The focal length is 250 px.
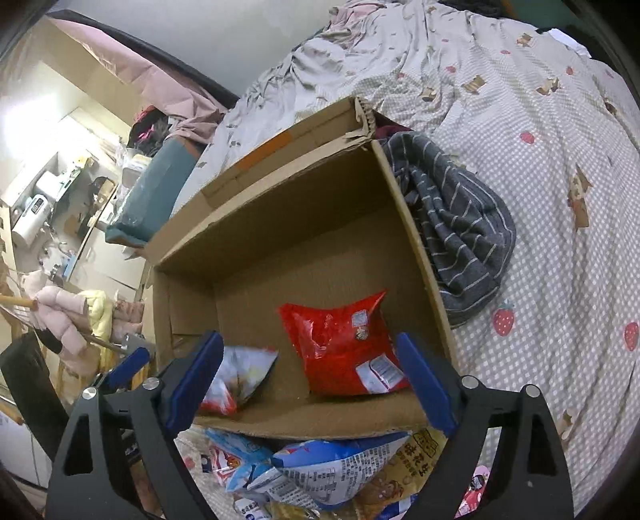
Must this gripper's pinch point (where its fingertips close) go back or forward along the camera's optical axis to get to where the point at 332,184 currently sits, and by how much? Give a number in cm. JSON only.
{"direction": "forward", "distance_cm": 6.1}

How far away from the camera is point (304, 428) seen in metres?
0.149

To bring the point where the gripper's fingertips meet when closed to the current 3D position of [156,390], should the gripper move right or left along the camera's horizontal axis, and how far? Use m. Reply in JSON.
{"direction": "left", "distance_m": 0.053}

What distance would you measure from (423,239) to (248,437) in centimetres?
25.3

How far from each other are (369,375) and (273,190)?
0.546ft

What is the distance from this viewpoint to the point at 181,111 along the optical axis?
0.739 m

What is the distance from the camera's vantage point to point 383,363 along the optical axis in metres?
0.194

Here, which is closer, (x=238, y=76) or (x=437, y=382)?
(x=437, y=382)

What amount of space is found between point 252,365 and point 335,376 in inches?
3.51

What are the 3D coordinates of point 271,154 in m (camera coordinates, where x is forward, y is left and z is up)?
(0.336, 0.058, 0.164)

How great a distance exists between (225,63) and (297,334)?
5.033ft

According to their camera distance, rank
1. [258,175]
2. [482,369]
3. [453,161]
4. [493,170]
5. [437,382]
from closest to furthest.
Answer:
[437,382], [482,369], [493,170], [453,161], [258,175]

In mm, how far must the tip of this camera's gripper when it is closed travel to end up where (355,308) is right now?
71

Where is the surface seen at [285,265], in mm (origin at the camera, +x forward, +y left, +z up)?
(286, 28, 0)

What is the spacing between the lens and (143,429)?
4.6 cm

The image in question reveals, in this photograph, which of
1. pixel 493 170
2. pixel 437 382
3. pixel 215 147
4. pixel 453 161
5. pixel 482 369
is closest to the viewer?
pixel 437 382

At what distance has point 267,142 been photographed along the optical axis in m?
0.327

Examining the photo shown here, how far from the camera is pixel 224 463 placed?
0.184m

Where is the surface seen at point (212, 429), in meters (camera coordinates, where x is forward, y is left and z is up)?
(0.171, 0.087, -0.145)

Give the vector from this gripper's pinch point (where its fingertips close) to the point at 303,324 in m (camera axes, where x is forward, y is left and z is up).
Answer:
(0.077, 0.007, -0.014)

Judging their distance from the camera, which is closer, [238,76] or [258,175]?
[258,175]

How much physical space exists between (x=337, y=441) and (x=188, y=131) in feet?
3.257

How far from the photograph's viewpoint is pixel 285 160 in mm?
337

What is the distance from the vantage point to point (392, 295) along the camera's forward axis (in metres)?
0.217

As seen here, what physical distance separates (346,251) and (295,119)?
0.428 meters

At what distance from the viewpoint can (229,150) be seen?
68.6 centimetres

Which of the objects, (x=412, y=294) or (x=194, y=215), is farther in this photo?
(x=194, y=215)
